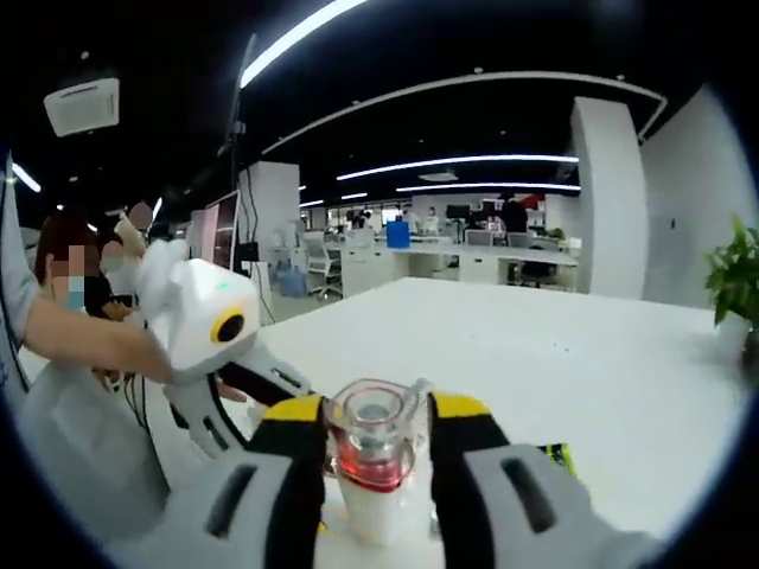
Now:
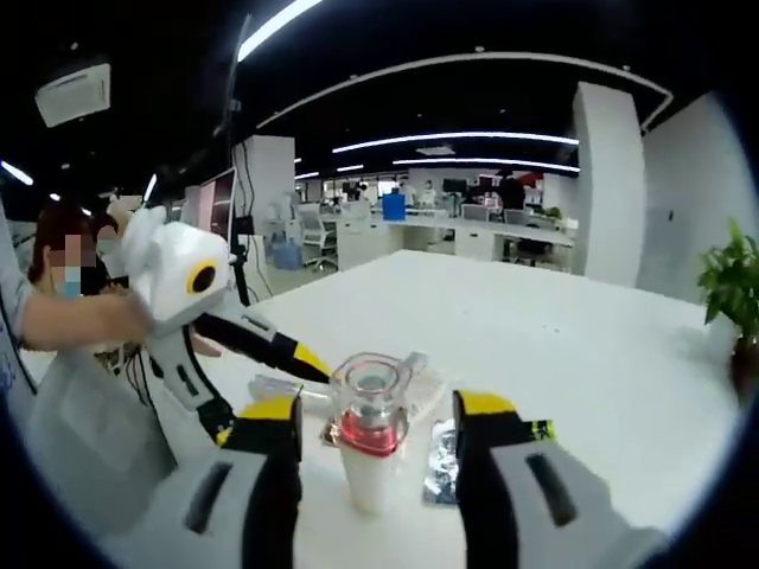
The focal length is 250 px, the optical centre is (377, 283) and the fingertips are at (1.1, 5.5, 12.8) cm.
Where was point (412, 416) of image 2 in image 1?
[418, 446]
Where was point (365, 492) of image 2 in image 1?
[368, 524]
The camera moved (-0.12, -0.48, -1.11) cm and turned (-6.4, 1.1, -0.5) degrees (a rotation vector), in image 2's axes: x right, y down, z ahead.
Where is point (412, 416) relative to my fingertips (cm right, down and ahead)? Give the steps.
Same point in image 1: (418, 446)
Lens distortion: too large to triangulate
Depth ≈ 24.5 cm
Right of the camera ≈ 3.8 cm
Down from the camera ≈ 14.7 cm
Offset = (right, down, depth) - fingertips = (3.8, 14.7, 24.5) - (1.1, 5.5, 12.8) = (2.7, 9.2, 11.7) cm
Would closing now pinch that exact spot? no
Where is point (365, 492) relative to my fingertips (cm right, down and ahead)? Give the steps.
Same point in image 1: (368, 524)
Lens distortion: too large to triangulate
Depth ≈ 13.3 cm
Right of the camera ≈ -0.8 cm
Down from the camera ≈ 15.1 cm
Offset = (right, down, depth) - fingertips = (-0.8, 15.1, 13.3) - (1.1, 5.5, 12.8) = (-1.9, 9.6, 0.5) cm
Would closing now pinch that exact spot? no
